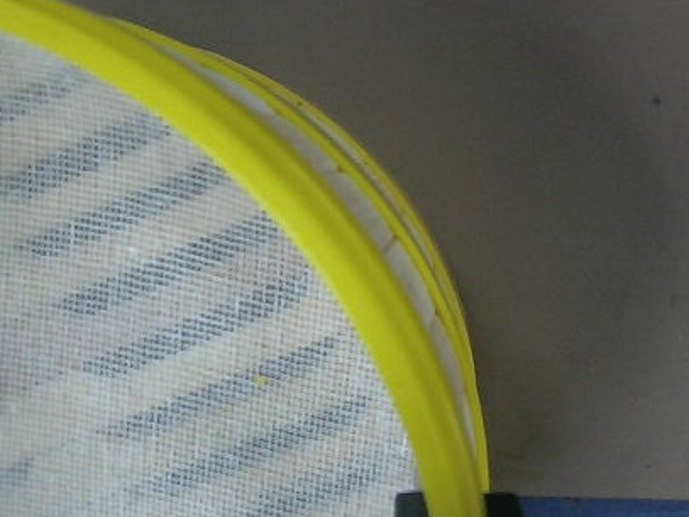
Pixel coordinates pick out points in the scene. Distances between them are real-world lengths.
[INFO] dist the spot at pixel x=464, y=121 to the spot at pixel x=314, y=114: 4.4 centimetres
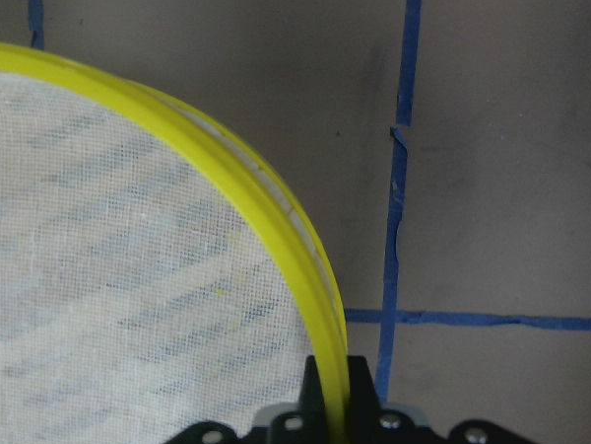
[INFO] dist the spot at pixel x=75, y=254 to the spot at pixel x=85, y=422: 6.6 centimetres
